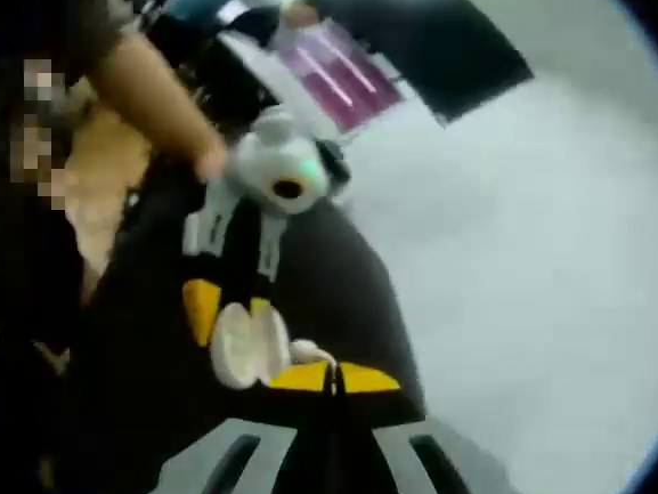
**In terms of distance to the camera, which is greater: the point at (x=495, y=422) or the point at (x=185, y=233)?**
point at (x=495, y=422)

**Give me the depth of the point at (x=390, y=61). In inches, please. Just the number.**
19.2

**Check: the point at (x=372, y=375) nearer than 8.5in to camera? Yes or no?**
yes

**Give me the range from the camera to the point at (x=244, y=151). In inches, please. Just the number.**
6.5

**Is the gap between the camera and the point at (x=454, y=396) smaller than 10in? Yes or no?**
no

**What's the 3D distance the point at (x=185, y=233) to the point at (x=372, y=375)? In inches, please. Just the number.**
6.1

